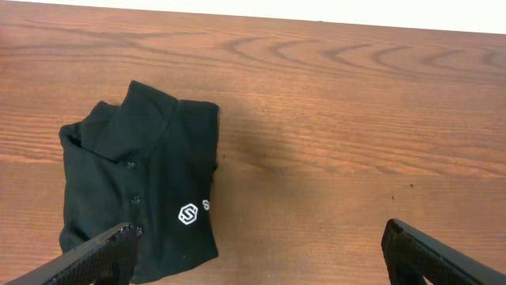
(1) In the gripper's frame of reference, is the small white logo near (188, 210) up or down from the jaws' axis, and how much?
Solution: Down: 5.1 inches.
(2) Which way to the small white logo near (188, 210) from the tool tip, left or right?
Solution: left
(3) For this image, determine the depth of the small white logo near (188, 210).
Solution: Approximately 11.7 inches.
